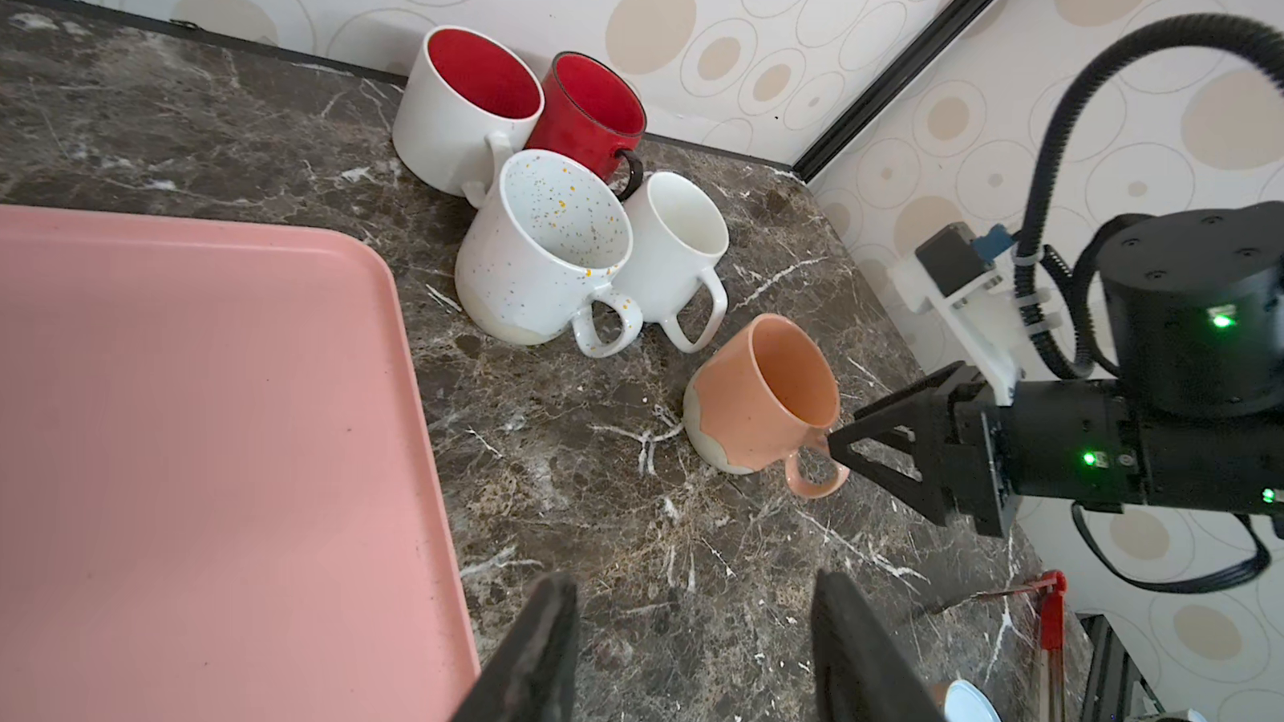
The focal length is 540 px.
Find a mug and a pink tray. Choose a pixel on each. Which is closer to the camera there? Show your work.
Mug: pixel (764, 399), depth ≈ 35.8 cm
Pink tray: pixel (181, 439), depth ≈ 23.2 cm
Compare the depths: 23.2 < 35.8
Closer: pink tray
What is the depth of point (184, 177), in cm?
29.2
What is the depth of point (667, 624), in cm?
32.7
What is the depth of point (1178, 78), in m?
0.622
